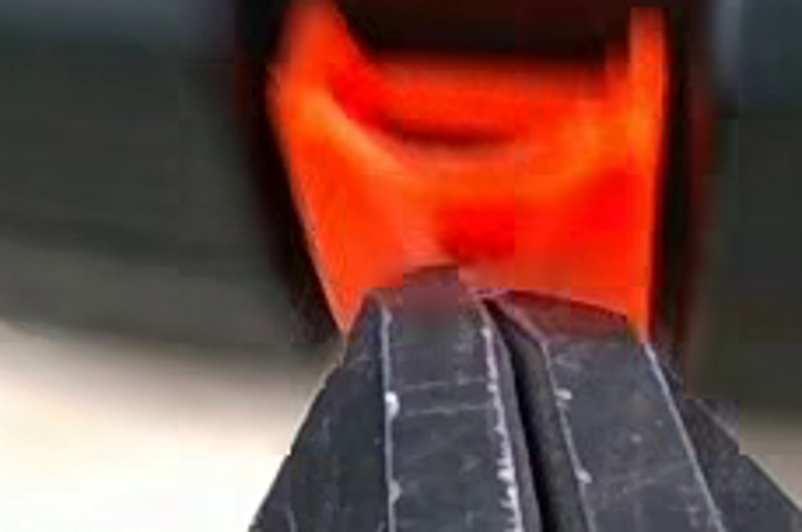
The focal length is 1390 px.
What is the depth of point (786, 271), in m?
0.106
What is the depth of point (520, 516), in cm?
6.8
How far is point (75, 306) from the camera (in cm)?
14.1
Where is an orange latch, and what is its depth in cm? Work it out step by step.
Location: (474, 145)
Endpoints: (281, 158), (663, 175)
Span in pixels = sqrt((663 - 281)^2 + (175 - 158)^2) = 382 px
Real span: about 2.9 cm
Distance from the camera = focal length * real span / span in pixels = 1390 * 2.9 / 382 = 10.6 cm
